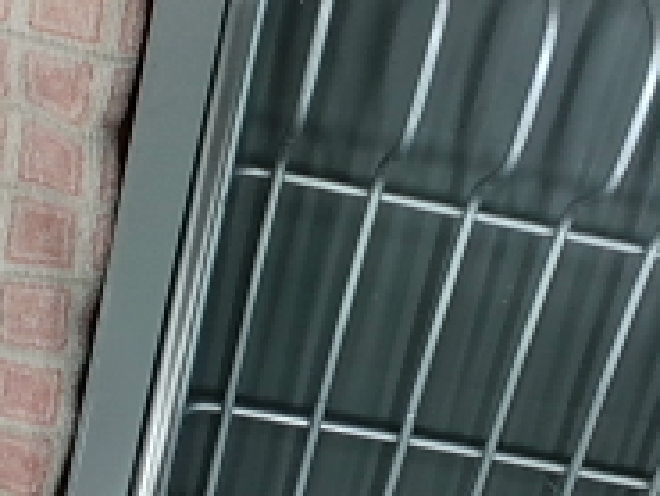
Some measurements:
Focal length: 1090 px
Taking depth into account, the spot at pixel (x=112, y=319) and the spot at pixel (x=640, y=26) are 189 mm apart.
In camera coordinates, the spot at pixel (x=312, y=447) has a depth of 365 mm.
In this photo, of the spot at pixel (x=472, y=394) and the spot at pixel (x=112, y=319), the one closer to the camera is the spot at pixel (x=112, y=319).
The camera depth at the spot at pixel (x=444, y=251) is 363 mm.
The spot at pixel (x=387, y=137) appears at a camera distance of 349 mm.
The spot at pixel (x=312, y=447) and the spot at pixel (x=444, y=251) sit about 79 mm from each other.
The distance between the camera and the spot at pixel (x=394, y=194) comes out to 345 mm.
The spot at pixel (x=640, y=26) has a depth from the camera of 344 mm.
